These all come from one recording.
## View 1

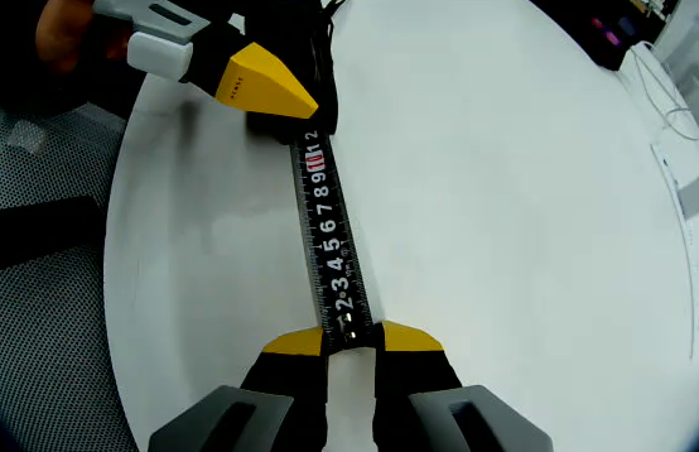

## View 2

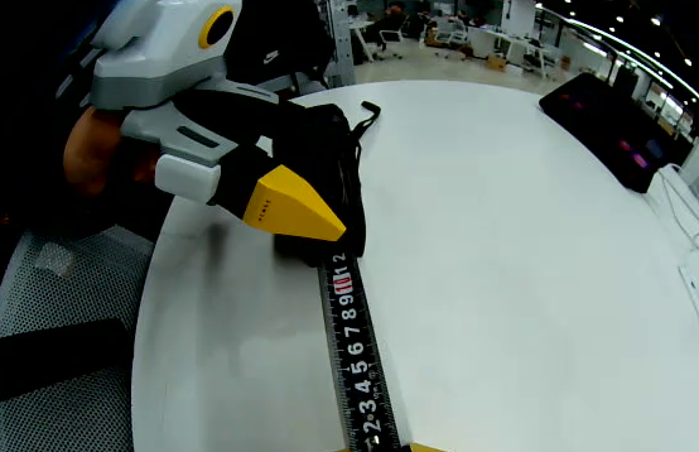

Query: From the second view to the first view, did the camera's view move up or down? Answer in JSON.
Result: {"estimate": "down"}
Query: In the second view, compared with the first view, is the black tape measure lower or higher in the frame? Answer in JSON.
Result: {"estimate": "lower"}
